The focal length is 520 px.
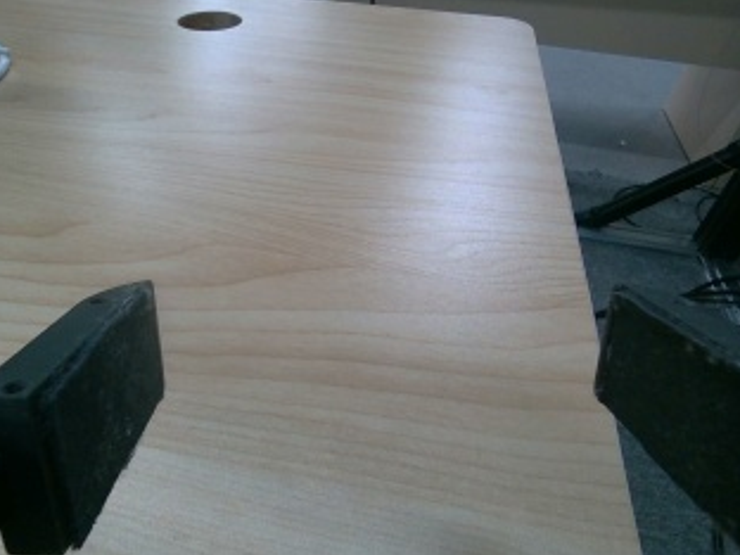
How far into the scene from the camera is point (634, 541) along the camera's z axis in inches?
5.19

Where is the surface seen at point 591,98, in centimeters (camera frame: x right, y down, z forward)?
(80.5, -65.4, 192.8)

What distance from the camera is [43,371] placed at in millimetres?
62

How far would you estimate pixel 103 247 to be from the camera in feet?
0.636

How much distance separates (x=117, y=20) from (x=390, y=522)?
0.412 m

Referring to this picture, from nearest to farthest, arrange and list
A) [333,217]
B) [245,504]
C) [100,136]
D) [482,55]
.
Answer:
[245,504], [333,217], [100,136], [482,55]

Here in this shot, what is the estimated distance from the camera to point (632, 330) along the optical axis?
8.8 cm

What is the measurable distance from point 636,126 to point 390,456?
1.954m

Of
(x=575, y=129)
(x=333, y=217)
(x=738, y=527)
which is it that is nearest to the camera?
(x=738, y=527)

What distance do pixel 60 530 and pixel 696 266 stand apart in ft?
4.729

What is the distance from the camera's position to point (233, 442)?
141 mm

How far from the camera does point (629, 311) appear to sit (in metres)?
0.088

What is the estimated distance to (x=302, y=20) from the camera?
1.331 feet

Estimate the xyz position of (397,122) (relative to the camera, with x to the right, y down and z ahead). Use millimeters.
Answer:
(15, -86, 288)

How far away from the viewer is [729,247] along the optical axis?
1241 mm

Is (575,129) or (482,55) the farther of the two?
(575,129)

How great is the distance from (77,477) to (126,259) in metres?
0.140

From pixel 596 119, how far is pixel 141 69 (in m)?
1.789

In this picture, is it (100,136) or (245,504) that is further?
(100,136)

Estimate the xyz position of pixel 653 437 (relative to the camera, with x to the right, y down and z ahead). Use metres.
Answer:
(0.045, 0.025, 0.084)

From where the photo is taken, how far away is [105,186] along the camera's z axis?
0.223m

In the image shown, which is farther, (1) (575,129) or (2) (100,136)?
(1) (575,129)

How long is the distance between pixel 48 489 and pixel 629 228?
1464 millimetres
